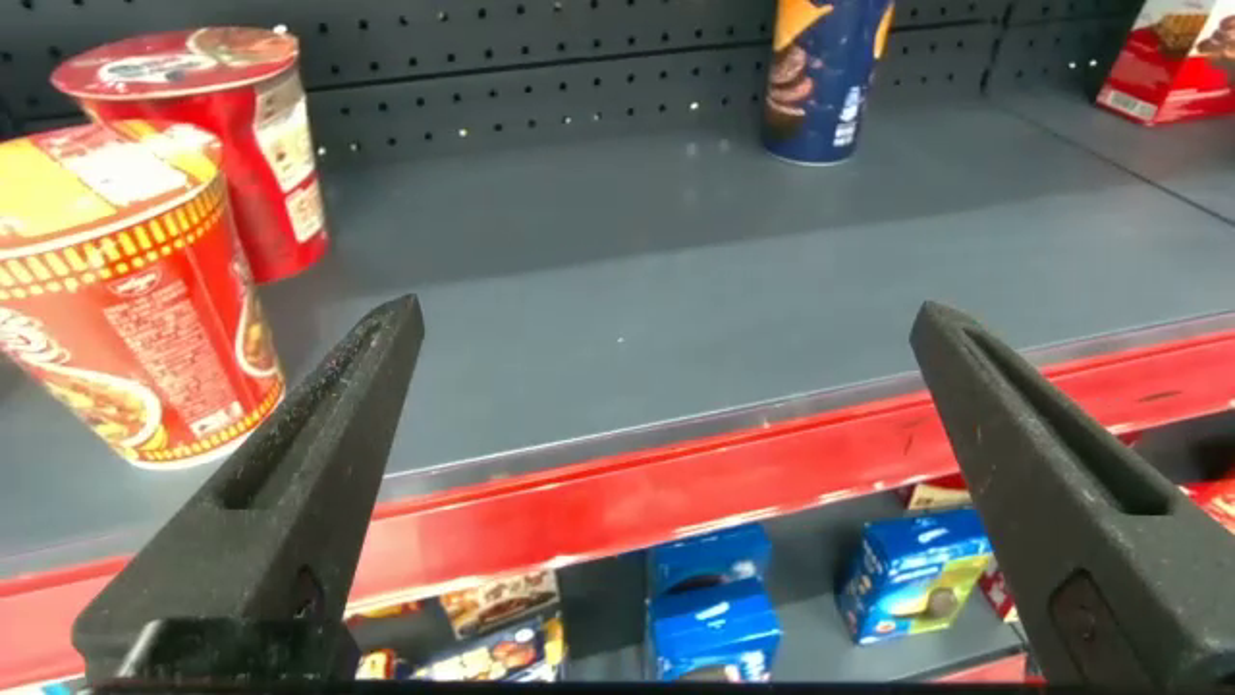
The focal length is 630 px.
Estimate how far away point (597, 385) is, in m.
0.262
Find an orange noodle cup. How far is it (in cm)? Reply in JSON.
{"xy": [126, 288], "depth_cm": 18.1}
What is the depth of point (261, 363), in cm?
23.8
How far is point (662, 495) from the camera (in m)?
0.242
